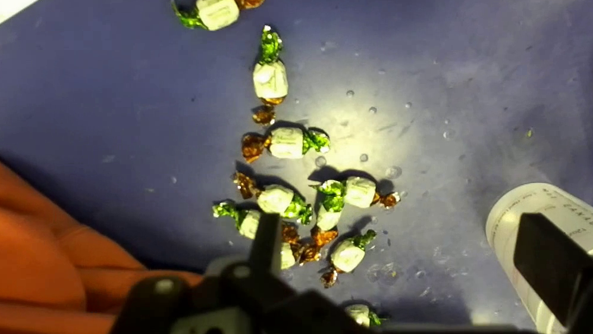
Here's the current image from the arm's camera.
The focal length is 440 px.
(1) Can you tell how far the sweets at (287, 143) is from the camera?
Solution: It's about 28.1 centimetres away.
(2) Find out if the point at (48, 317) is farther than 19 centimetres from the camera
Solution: yes
